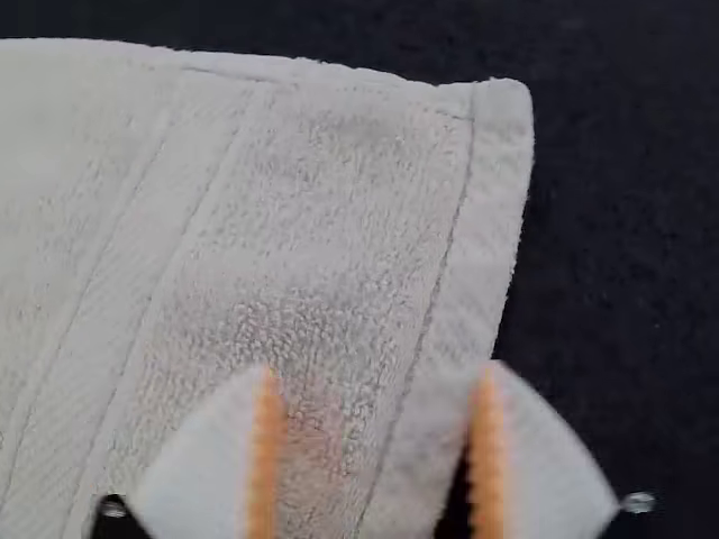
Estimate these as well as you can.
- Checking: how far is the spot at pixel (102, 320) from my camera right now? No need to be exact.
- around 13 cm
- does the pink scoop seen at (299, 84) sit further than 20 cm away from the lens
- pink scoop not found
